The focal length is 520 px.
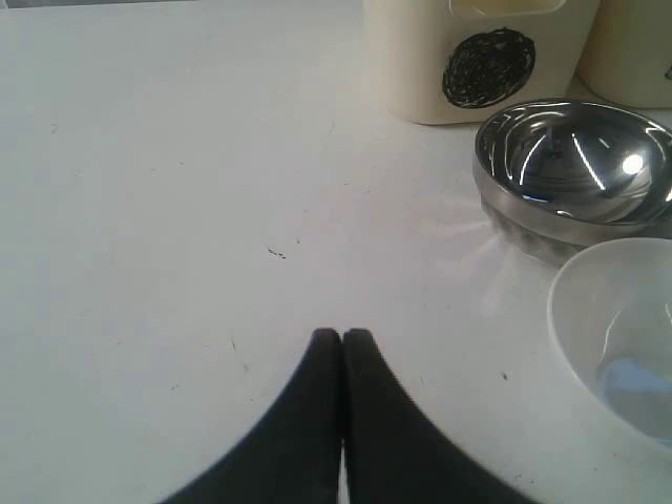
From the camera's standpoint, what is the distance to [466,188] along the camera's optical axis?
34.3 cm

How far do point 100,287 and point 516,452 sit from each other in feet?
0.723

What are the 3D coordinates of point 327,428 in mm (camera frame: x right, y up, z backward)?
(-1, -30, -77)

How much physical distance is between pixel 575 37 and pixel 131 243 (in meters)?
0.312

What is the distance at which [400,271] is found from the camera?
0.948ft

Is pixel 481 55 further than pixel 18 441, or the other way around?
pixel 481 55

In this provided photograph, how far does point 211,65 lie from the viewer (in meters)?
0.500

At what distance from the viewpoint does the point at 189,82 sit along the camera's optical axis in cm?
47.3

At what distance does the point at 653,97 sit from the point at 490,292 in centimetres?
23.5

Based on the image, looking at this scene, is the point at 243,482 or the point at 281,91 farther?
the point at 281,91

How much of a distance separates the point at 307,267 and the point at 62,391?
132 millimetres

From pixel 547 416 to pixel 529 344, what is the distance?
0.037m

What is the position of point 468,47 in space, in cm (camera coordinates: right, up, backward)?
(8.8, 11.8, -33.9)

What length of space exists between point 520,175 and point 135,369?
23.5 centimetres

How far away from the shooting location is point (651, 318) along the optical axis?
0.795ft

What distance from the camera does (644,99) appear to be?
15.54 inches

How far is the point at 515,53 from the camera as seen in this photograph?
1.131ft

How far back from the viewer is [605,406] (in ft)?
0.633

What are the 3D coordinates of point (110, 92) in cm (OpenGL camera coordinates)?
(-19.5, 11.9, -45.5)

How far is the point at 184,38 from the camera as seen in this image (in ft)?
1.813

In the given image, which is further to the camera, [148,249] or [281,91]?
[281,91]

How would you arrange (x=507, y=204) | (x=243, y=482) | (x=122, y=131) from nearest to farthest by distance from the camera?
(x=243, y=482), (x=507, y=204), (x=122, y=131)

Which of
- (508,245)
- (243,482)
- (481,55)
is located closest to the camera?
(243,482)
